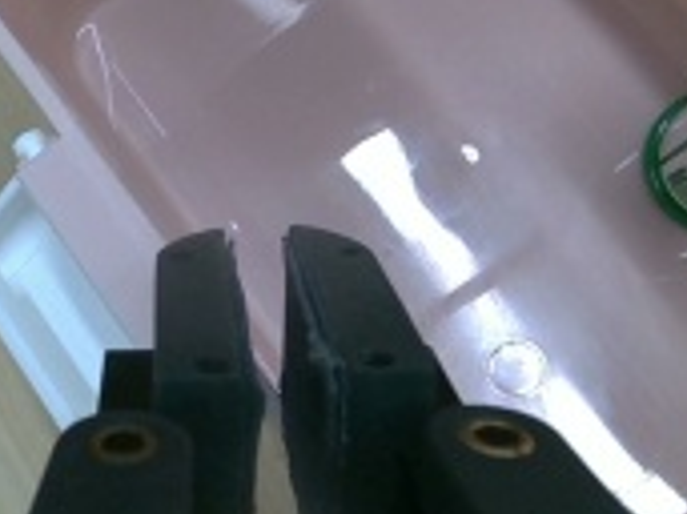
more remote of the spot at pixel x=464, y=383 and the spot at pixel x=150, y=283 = spot at pixel x=464, y=383
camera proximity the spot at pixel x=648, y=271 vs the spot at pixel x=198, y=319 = spot at pixel x=198, y=319
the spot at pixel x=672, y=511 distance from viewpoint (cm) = 23.2
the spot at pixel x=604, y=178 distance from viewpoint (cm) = 24.7
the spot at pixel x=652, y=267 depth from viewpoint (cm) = 24.3
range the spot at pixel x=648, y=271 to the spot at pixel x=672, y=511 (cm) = 6.0
